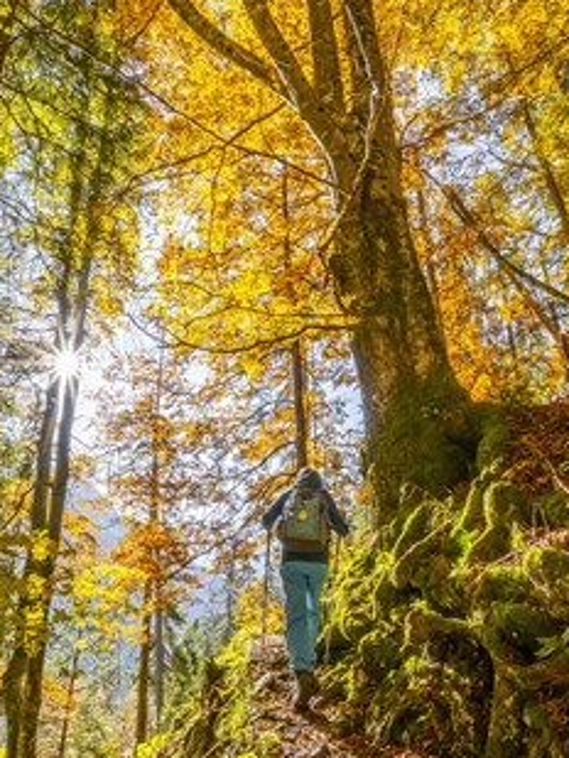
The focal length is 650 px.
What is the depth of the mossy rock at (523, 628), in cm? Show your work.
Edges: (485, 624), (558, 624)
Physical span ≈ 37.9 cm
Span in the image = 558 − 485 = 73 px
Distance from the camera = focal length × physical span ÷ span in the image = 650 × 37.9 ÷ 73 = 337.5 cm
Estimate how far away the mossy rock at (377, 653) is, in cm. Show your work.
Edges: (374, 629), (374, 678)
Physical span ≈ 33.4 cm
Span in the image = 678 − 629 = 49 px
Distance from the camera = focal length × physical span ÷ span in the image = 650 × 33.4 ÷ 49 = 443.1 cm
